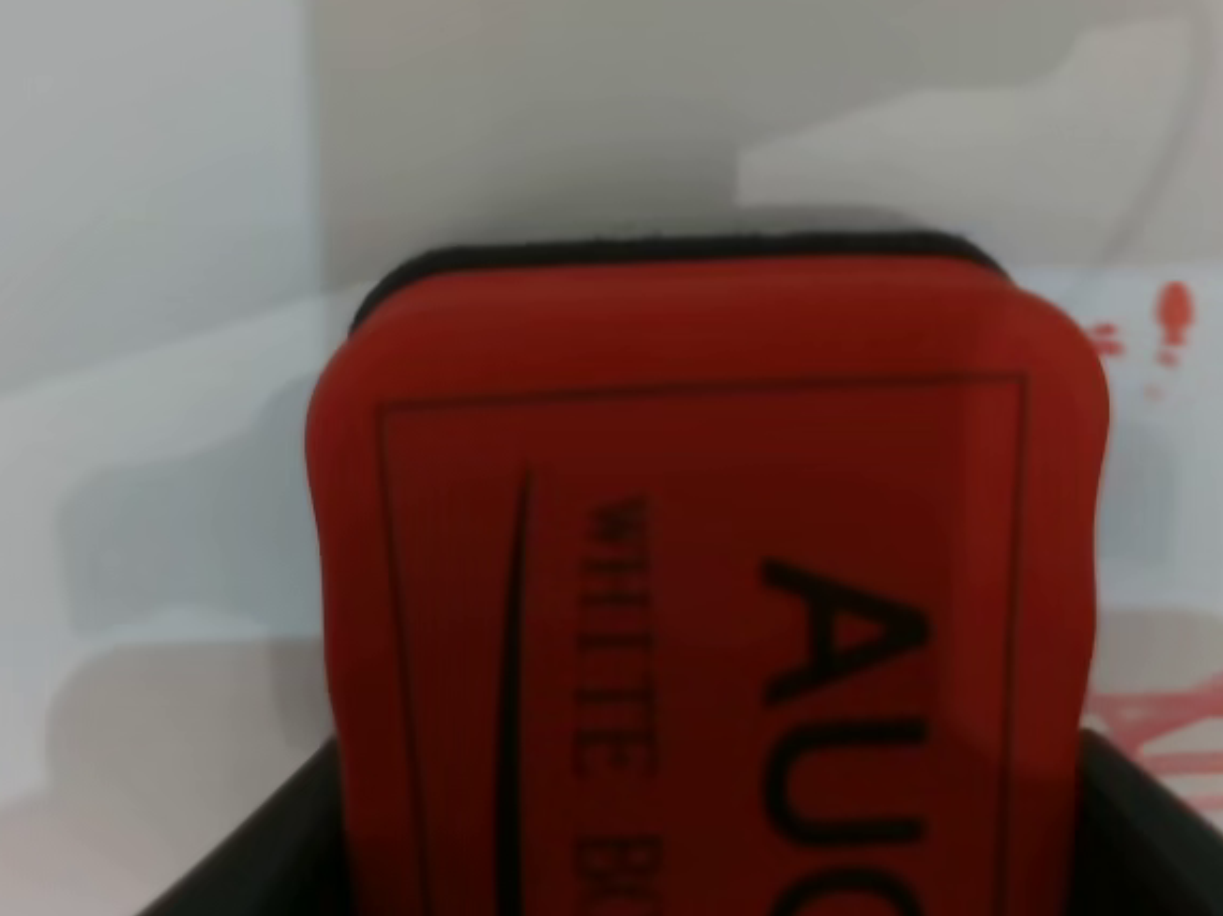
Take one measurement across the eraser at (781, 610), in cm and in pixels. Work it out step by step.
True size ≈ 5.1 cm
Endpoints: (325, 610), (1095, 610)
Size in the image = 1095 - 325 = 770 px
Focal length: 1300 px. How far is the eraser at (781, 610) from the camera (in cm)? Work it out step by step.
Depth = focal length · true size / size in the image = 1300 · 5.1 / 770 = 8.6 cm
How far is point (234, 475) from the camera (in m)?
0.109
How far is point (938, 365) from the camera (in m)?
0.082
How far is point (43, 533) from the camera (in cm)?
11.0
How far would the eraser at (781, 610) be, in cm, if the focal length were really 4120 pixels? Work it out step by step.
Depth = focal length · true size / size in the image = 4120 · 5.1 / 770 = 27.3 cm
